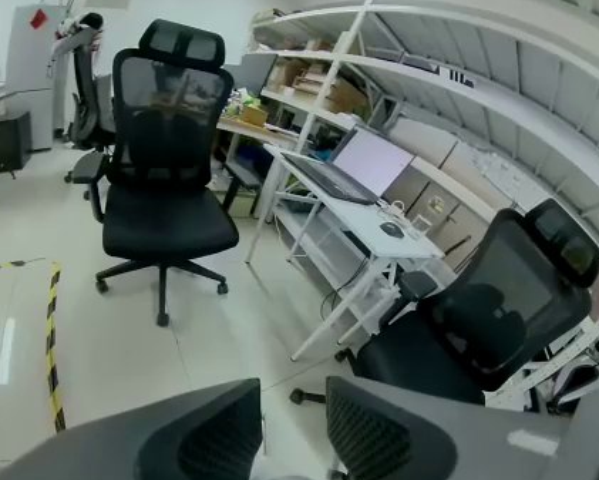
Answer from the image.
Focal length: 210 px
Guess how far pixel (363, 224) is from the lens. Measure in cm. Maybe 63.9 centimeters.
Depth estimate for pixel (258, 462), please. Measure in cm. Around 52.7 centimeters.
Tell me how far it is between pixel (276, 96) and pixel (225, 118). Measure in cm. They're about 84.5 centimeters apart.
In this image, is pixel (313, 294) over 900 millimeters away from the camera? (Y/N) Y
